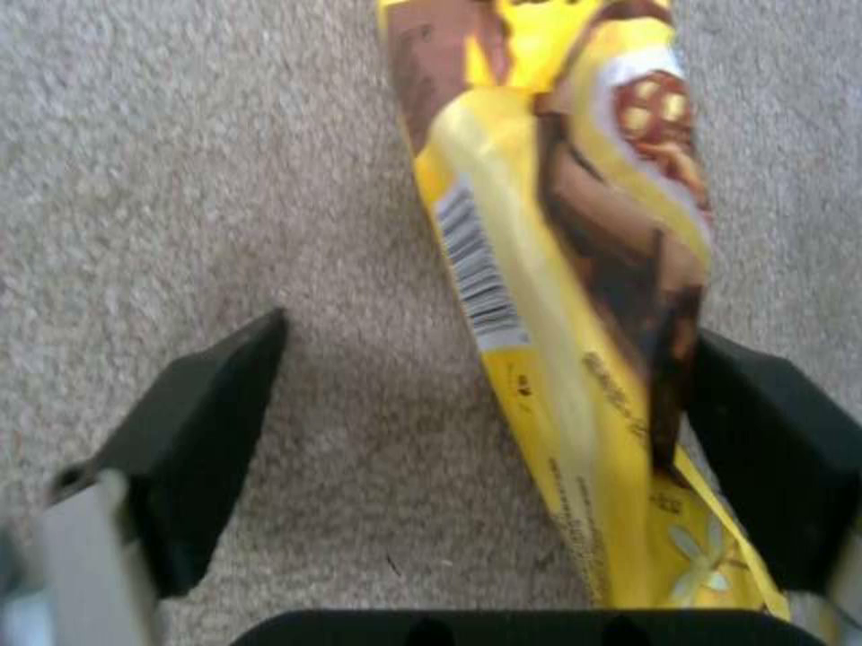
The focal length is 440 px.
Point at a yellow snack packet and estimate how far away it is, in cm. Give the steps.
Pixel: (549, 115)
Edges: (473, 333), (705, 282)
Size in the image = sqrt((705 - 473)^2 + (333 - 282)^2) = 238 px
Actual size ≈ 5.4 cm
Distance = focal length * actual size / size in the image = 440 * 5.4 / 238 = 10.0 cm
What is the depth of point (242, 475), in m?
0.099
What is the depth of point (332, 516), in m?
0.120
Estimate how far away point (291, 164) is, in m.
0.124
